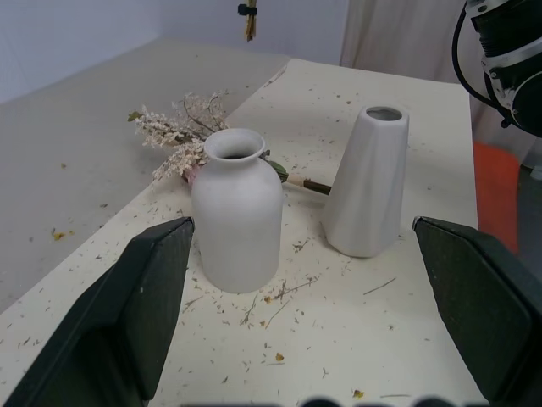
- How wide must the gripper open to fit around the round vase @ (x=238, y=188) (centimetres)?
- It measures about 6.8 centimetres.
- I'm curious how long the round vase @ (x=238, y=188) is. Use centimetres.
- 13.9 centimetres end to end.
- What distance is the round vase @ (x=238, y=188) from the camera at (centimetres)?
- It's about 23.4 centimetres away.
